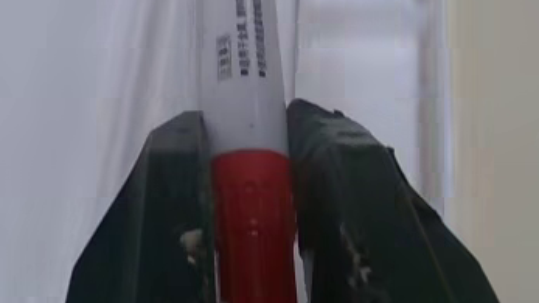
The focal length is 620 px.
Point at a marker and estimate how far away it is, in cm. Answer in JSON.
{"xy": [243, 92], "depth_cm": 9.4}
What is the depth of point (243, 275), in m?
0.081
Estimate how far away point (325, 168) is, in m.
0.074
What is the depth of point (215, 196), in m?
0.086
